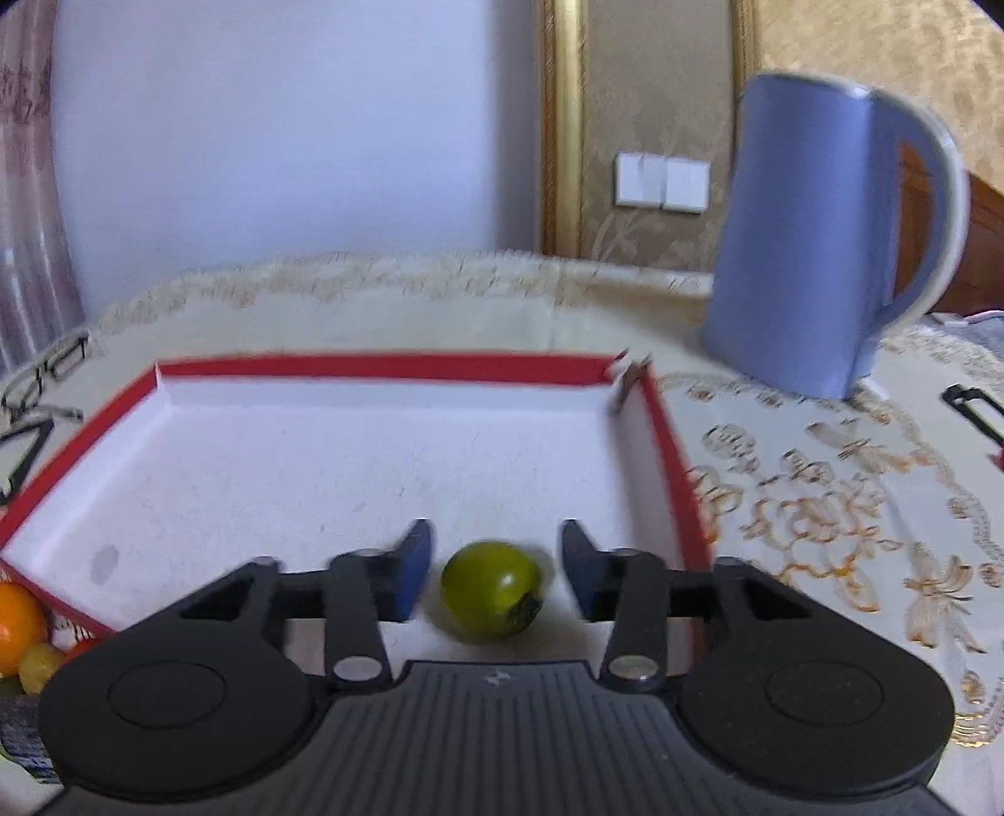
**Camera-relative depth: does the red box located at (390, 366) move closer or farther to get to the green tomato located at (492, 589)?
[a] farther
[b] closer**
b

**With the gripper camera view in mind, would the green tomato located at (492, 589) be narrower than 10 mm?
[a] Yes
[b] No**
b

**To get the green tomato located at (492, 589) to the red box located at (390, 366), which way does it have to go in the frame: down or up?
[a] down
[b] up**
b

